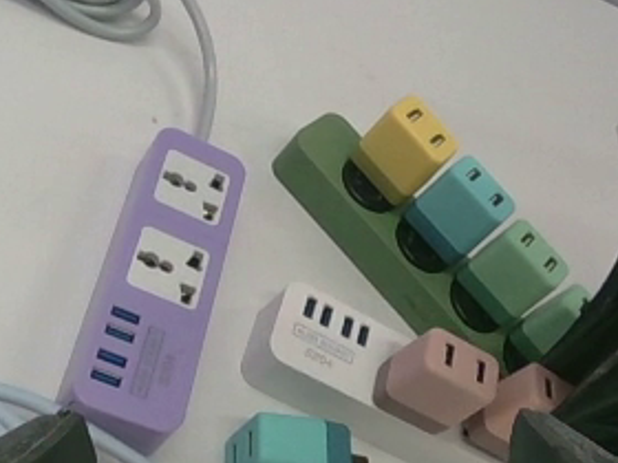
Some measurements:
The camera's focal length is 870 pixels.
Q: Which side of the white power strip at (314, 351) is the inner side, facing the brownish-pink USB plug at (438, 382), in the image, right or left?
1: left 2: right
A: 2
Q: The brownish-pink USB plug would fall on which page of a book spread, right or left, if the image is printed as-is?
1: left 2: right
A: 2
